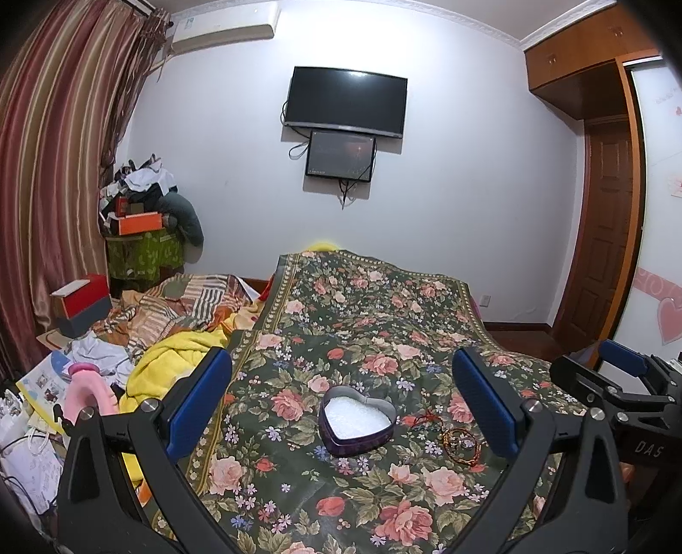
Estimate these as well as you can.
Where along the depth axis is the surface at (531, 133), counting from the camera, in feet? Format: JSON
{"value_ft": 4.7}
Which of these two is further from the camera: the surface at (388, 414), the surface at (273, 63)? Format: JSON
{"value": "surface at (273, 63)"}
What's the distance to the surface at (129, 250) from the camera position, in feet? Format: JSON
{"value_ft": 4.0}
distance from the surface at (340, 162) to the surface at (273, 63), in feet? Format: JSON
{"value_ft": 3.0}
